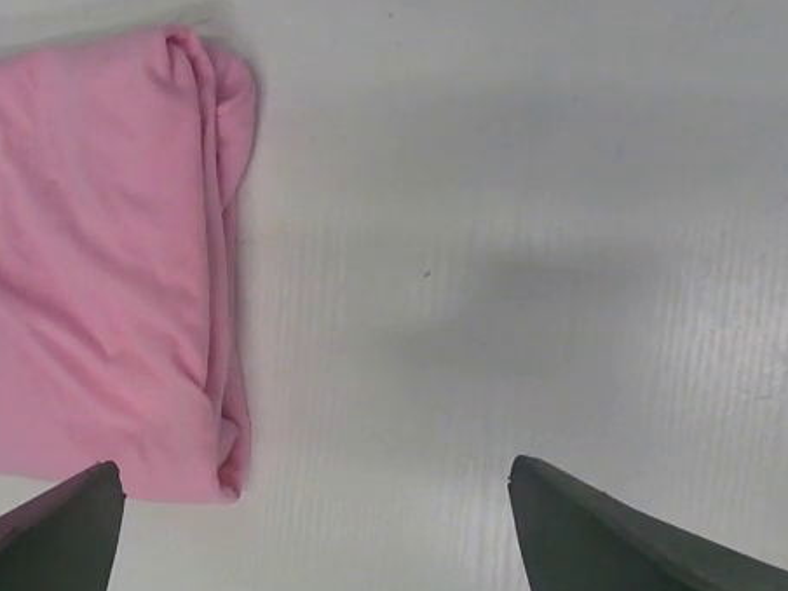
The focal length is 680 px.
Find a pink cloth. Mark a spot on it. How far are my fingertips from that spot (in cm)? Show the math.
Where the fingertips would meet: pixel (313, 469), depth: about 14.9 cm
Pink cloth: pixel (42, 194), depth: about 31.7 cm
Ahead = object depth - fingertip depth = 31.7 - 14.9 = 16.8 cm
Right of the fingertips: about -12.8 cm
Down from the fingertips: about -10.8 cm
Distance = sqrt(ahead^2 + right^2 + down^2) = sqrt(16.8^2 + (-12.8)^2 + (-10.8)^2) = 23.7 cm
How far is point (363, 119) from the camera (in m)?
0.294
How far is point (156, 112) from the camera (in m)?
0.282
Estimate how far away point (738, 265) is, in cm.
25.0
